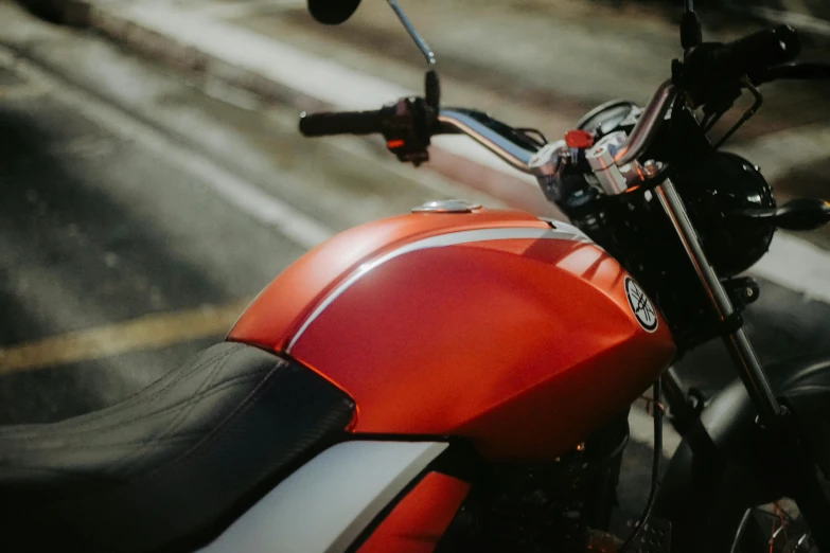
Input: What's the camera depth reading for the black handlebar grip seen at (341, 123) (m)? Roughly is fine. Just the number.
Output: 1.6
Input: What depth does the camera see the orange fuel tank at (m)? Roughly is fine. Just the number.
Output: 1.3
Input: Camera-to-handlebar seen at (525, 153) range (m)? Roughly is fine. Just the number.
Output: 1.5
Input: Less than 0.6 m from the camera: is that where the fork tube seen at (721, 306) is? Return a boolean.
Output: false
